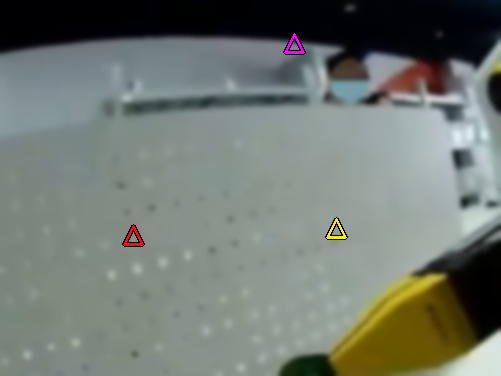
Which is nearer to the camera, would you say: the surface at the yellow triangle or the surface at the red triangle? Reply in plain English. The surface at the red triangle.
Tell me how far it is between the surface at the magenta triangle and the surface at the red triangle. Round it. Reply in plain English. My estimate is 356 cm.
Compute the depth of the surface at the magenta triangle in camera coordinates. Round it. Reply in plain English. It's roughly 352 cm from the lens.
